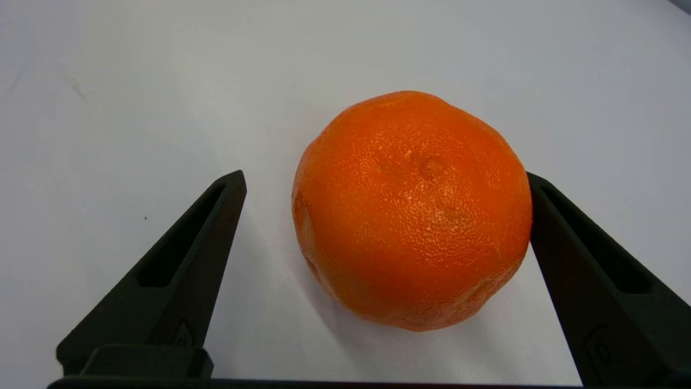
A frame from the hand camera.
- the point at column 9, row 218 camera range: 0.153 meters
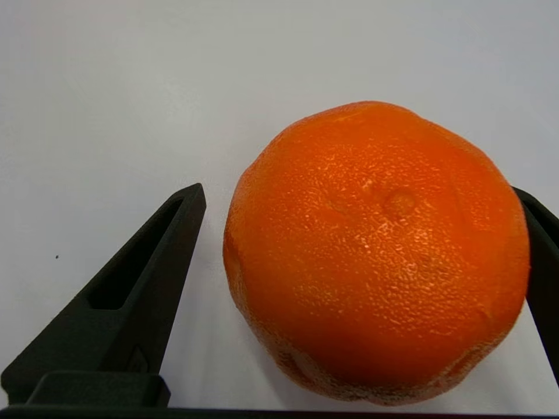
- the point at column 165, row 262 camera range: 0.097 meters
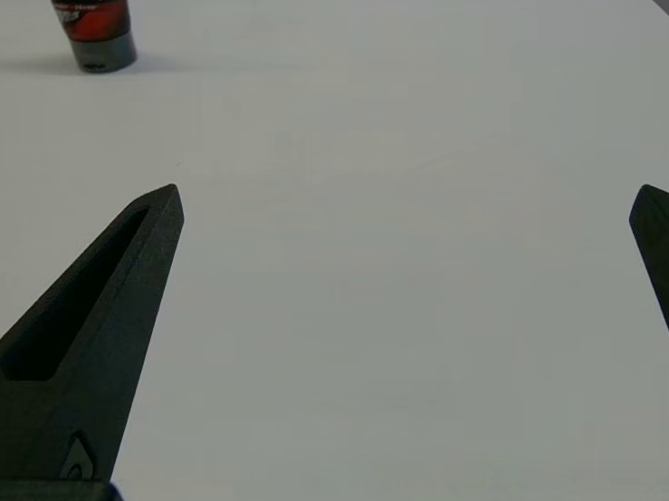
- the point at column 6, row 269 camera range: 0.288 meters
